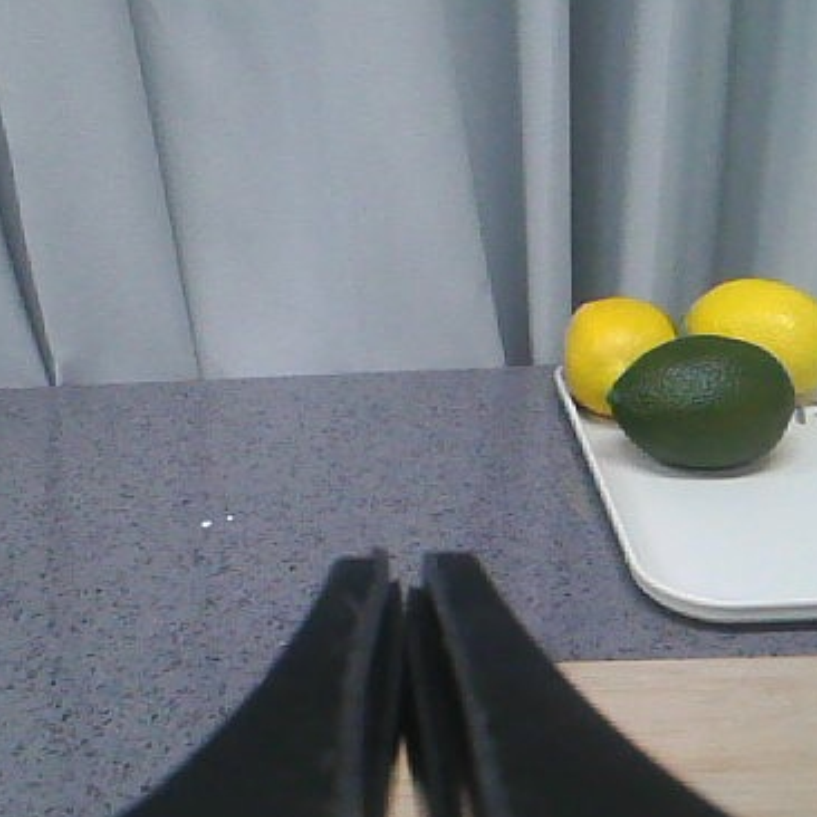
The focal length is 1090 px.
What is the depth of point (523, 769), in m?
0.07
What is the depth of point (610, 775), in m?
0.07
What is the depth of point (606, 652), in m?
0.42
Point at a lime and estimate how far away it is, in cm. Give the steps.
Pixel: (702, 400)
Edge pixels: (610, 401), (793, 401)
Span in the image = 793 − 610 = 183 px
Physical span ≈ 8.5 cm
Depth = focal length × physical span / span in the image = 1090 × 8.5 / 183 = 50.6 cm
